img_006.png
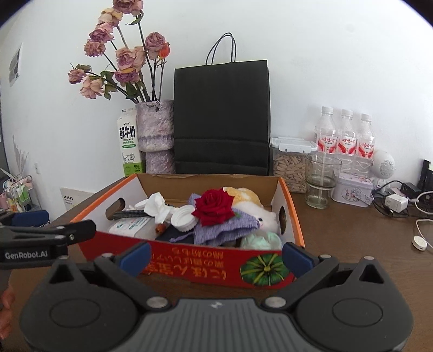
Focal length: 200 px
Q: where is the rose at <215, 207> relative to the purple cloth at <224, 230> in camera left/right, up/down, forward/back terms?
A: Left 0.012 meters, up 0.027 meters, forward 0.019 meters
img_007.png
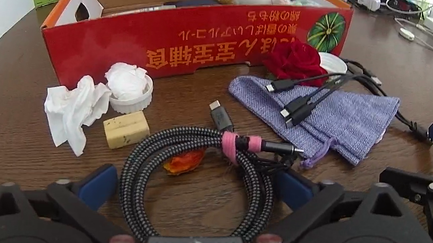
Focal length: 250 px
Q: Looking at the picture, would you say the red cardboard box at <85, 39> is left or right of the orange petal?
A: Left
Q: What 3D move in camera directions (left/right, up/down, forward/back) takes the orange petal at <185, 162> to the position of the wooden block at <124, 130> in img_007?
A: Left 0.044 meters, up 0.018 meters, forward 0.019 meters
